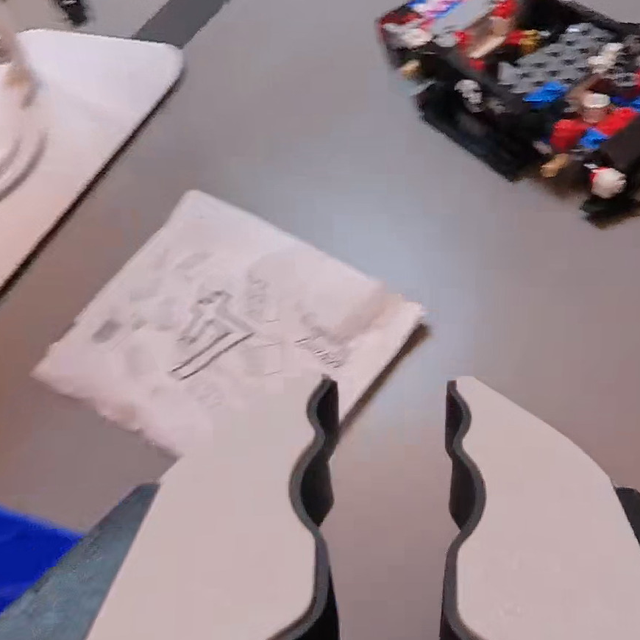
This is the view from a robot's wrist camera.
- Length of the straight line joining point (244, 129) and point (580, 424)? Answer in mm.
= 232
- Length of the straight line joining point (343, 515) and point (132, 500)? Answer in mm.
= 116
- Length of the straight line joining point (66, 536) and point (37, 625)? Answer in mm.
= 81
